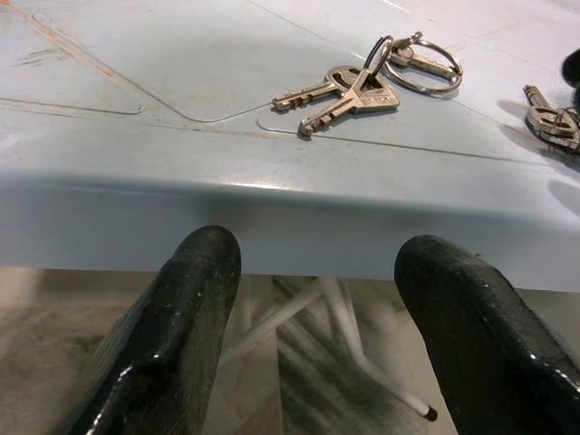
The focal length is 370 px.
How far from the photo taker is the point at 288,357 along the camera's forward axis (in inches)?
32.93

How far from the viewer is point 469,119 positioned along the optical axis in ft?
0.55

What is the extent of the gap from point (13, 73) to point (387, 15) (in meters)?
0.22

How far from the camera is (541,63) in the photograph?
0.792 feet

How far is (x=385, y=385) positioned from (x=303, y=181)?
801 millimetres

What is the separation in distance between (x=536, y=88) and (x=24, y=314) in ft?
3.29

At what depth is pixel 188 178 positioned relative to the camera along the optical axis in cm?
10.7

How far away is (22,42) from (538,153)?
21.5 centimetres

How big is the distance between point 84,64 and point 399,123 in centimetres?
12.6

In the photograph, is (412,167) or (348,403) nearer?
(412,167)

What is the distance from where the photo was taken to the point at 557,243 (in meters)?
0.14

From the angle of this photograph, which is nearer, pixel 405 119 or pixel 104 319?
pixel 405 119

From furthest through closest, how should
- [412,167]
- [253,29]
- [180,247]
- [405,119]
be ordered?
[253,29] → [405,119] → [412,167] → [180,247]

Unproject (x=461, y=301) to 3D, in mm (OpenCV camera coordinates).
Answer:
(32, 17, 70)

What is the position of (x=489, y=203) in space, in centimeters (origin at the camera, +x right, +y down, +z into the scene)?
(6.8, -0.4, 12.7)

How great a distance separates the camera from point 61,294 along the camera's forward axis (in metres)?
0.84

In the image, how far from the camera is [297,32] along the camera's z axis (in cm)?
19.8

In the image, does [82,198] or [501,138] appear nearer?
[82,198]

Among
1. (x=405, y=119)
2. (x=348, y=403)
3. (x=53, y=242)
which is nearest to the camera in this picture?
(x=53, y=242)

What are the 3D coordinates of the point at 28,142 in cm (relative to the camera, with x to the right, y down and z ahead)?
(-7.7, -2.0, 10.5)

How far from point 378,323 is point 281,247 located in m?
0.86

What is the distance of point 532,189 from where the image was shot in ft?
0.46

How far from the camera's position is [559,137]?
6.52 inches
